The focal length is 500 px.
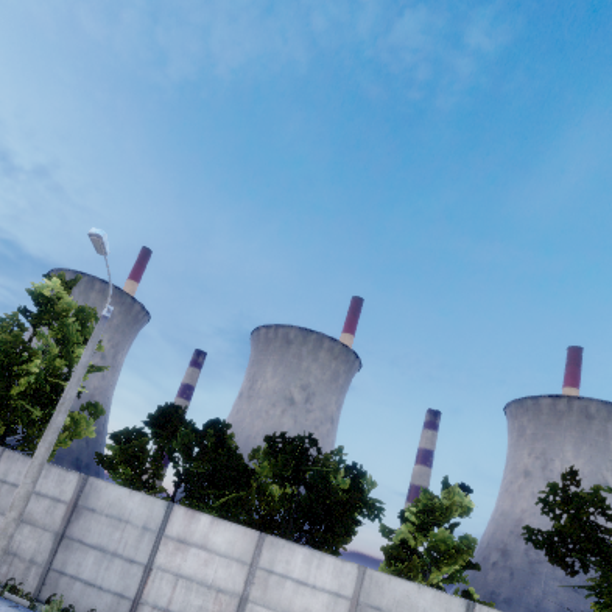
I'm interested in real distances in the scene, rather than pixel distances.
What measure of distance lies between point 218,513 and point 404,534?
7.35 meters

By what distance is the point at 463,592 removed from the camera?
1693 centimetres

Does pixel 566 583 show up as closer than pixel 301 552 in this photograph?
No

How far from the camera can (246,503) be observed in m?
19.0

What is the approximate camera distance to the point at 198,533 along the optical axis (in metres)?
13.6

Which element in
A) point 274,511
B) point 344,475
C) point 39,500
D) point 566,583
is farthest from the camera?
point 566,583

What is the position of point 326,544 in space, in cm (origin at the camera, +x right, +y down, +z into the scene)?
(71, 903, 1774)

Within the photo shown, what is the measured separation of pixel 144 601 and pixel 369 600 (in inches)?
248

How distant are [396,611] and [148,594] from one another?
6859mm

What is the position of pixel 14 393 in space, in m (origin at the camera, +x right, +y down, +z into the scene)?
(-10.02, 3.10, 15.90)

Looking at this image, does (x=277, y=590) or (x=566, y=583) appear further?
(x=566, y=583)

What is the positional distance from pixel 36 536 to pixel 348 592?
926cm

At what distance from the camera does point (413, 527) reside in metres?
18.8

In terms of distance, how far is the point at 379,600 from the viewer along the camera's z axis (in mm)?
12809

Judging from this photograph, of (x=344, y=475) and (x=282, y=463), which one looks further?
(x=344, y=475)

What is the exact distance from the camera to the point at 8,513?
1254 centimetres

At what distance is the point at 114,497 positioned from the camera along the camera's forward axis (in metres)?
14.1

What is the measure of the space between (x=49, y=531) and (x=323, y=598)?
827 cm

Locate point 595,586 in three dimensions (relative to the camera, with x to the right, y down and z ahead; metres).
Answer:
(10.22, 10.17, 17.73)

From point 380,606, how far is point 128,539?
739 cm

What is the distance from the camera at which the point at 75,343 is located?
60.6 feet

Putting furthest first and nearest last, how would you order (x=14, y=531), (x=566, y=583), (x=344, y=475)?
(x=566, y=583)
(x=344, y=475)
(x=14, y=531)

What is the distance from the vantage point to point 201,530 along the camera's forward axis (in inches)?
539
